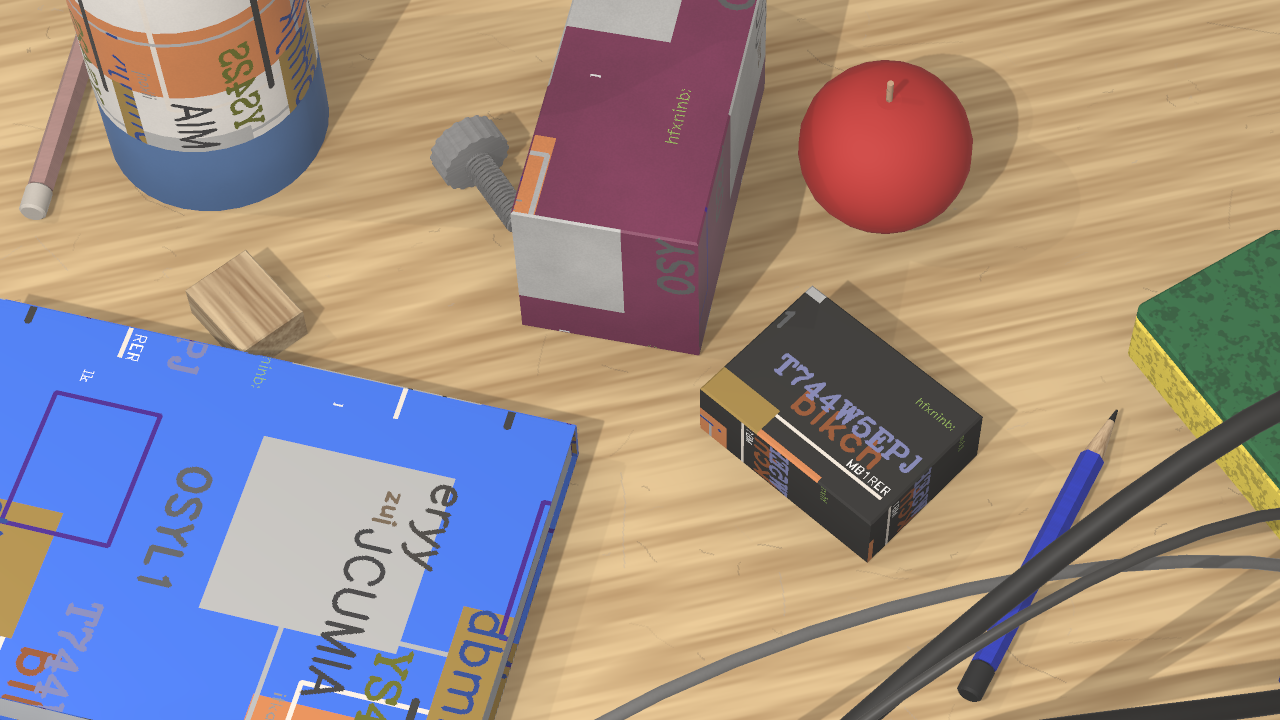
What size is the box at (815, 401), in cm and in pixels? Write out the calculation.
Physical size ≈ 8.7 cm
Opposite edges: (747, 346), (933, 496)
Apparent size = √((933 − 747)² + (496 − 346)²) = 239 px
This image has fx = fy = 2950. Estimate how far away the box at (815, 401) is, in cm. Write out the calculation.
Distance = focal length × physical size ÷ apparent size = 2950 × 8.7 ÷ 239 = 107.4 cm
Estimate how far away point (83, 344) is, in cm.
109.6
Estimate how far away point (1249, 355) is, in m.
1.069
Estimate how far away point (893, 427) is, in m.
1.061
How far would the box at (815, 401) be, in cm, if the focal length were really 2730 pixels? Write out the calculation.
Distance = focal length × physical size ÷ apparent size = 2730 × 8.7 ÷ 239 = 99.4 cm
